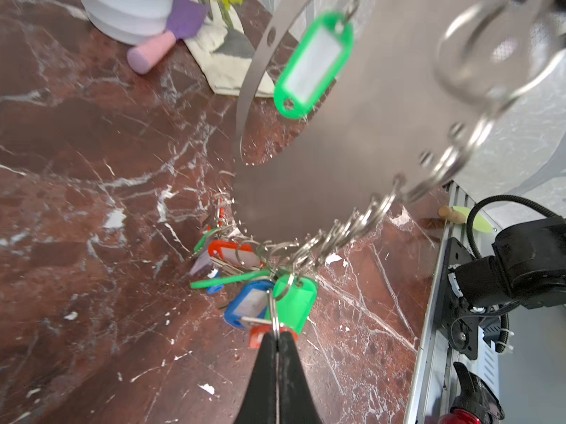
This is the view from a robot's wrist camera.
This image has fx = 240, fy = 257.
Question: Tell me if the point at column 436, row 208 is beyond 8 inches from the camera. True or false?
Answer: True.

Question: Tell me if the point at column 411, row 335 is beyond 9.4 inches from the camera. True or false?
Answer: True.

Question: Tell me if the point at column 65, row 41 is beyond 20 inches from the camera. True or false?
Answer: False.

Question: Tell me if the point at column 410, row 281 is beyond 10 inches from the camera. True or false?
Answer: True.

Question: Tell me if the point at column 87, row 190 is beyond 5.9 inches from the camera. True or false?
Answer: True.

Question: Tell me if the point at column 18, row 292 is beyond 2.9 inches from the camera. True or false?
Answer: True.

